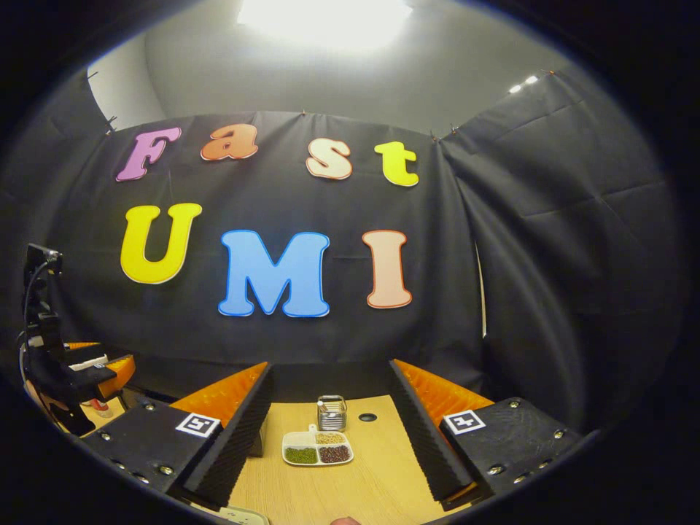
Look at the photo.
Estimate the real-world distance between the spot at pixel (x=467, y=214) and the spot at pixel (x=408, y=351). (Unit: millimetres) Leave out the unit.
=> 692
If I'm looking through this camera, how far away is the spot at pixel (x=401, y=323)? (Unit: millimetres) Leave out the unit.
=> 750
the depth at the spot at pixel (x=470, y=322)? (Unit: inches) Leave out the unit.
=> 31.5
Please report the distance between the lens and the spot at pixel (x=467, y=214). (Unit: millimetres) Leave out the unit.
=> 924
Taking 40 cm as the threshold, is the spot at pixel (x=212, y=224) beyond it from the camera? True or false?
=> True
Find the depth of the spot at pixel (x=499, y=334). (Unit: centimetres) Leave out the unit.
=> 72.6
